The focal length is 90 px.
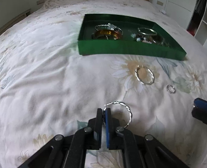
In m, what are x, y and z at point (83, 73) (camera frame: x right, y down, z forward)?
(-0.033, -0.018, 0.157)

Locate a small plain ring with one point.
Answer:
(170,89)

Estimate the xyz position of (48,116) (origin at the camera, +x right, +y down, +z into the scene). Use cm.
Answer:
(-8.1, 4.7, 11.4)

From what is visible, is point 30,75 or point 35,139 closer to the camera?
point 35,139

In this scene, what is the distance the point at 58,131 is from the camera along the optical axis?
10.5 centimetres

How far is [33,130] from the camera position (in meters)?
0.100

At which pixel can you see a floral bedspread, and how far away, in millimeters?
(43, 74), 152 millimeters

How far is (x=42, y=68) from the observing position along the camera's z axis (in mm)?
159

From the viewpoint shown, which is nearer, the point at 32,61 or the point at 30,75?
the point at 30,75

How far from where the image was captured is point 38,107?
0.387 ft

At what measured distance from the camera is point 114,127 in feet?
0.269

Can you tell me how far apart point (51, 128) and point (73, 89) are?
0.069 meters

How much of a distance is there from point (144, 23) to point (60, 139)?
0.448 metres

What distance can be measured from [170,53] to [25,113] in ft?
1.112

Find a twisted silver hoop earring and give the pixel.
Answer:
(128, 113)

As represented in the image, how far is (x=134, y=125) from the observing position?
0.115 m

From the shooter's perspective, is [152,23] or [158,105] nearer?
[158,105]

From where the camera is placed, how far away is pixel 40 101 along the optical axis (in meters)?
0.124

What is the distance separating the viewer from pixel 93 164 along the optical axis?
0.279ft

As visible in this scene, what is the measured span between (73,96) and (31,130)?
0.091 meters

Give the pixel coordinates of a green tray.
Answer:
(121, 47)
